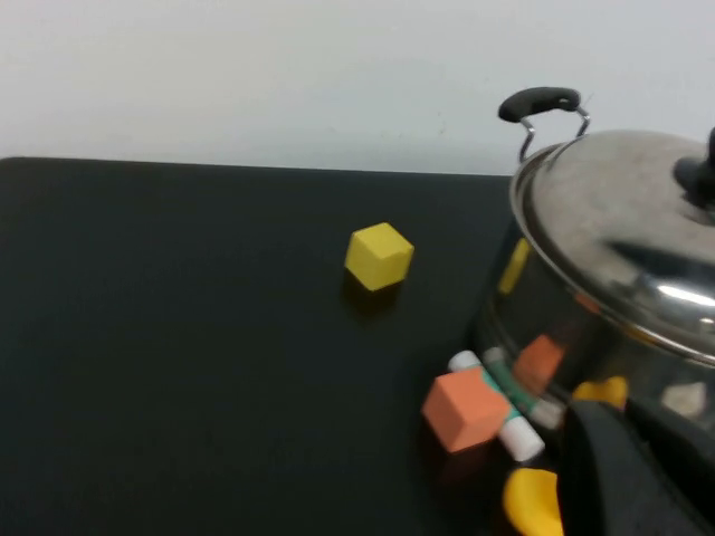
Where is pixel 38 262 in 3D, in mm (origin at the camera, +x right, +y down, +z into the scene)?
(-231, -10, 499)

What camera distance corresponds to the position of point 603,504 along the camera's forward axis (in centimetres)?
8.2

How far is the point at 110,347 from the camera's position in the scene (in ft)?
1.48

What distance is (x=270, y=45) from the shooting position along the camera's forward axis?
23.50 inches

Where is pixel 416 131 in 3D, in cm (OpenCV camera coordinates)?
(6.5, -15.2, 70.2)

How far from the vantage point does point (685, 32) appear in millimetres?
698

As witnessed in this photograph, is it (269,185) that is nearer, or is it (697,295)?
(697,295)

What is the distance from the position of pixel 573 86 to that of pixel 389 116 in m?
0.20

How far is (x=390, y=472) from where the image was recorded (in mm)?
419

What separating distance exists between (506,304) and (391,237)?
0.421ft

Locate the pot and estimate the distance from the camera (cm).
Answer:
(560,336), 41.8 cm

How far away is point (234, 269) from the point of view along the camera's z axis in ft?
1.76

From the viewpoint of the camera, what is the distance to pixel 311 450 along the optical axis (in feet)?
1.38

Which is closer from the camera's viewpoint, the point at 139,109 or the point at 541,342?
the point at 541,342

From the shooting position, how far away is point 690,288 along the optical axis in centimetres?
36.3

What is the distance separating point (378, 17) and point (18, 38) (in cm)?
29.8

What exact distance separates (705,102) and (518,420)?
20.63 inches
